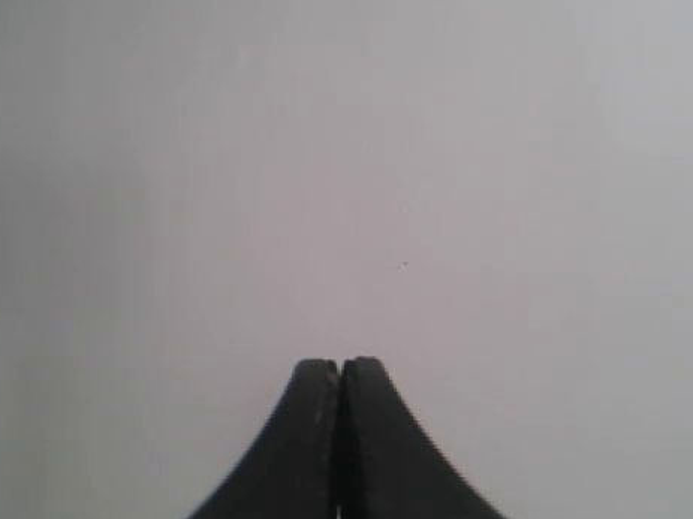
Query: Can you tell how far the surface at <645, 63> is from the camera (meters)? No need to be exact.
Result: about 0.55 m
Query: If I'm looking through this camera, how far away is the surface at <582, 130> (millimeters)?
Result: about 554 mm
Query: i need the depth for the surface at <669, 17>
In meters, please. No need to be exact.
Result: about 0.54 m
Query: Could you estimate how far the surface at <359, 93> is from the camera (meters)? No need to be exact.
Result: about 0.58 m
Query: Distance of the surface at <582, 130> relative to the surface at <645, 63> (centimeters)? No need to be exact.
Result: about 7 cm
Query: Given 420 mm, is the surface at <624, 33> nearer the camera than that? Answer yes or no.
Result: no
